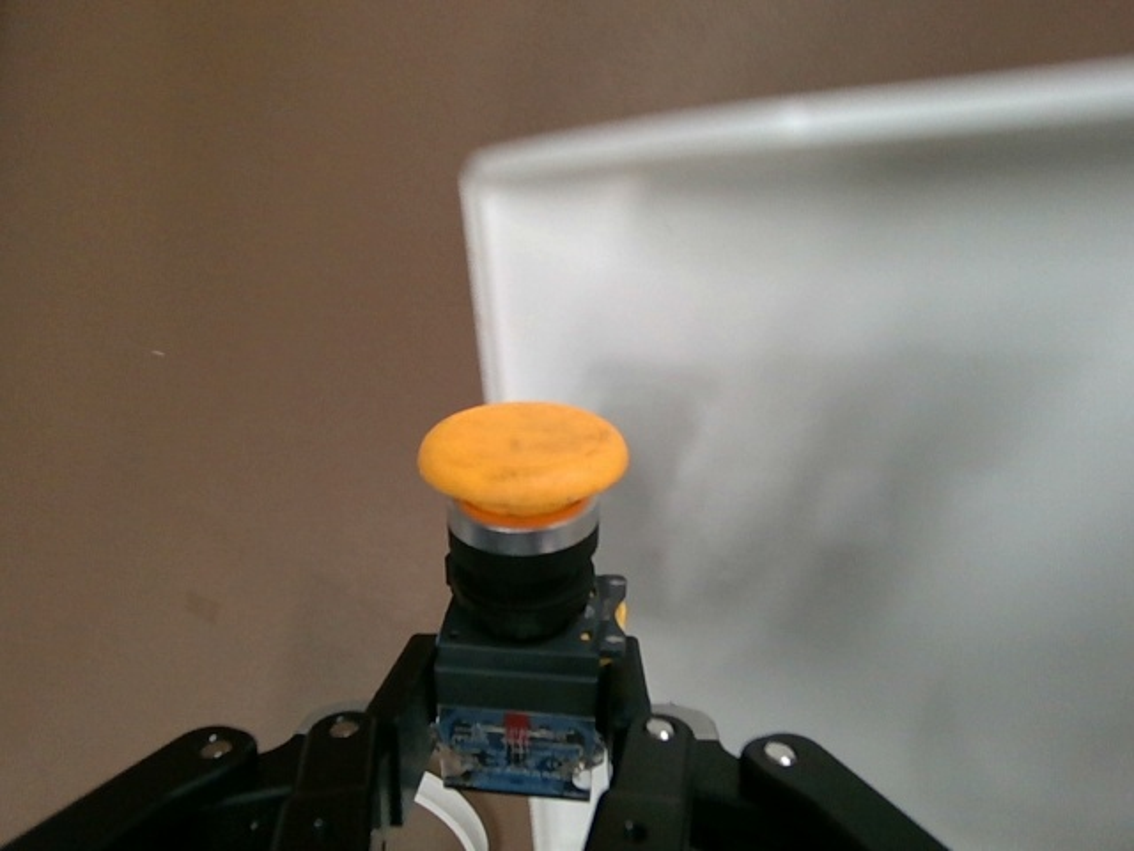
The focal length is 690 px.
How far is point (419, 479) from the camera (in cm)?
47.6
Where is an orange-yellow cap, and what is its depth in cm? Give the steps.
Position in the image: (518, 461)
Opposite edges: (419, 464), (626, 464)
Size in pixels = 626 − 419 = 207 px
True size ≈ 3.8 cm
Depth = focal length × true size / size in pixels = 690 × 3.8 / 207 = 12.7 cm
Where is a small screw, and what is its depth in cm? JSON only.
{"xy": [776, 752], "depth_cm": 10.7}
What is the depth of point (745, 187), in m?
0.18
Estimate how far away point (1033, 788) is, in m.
0.21
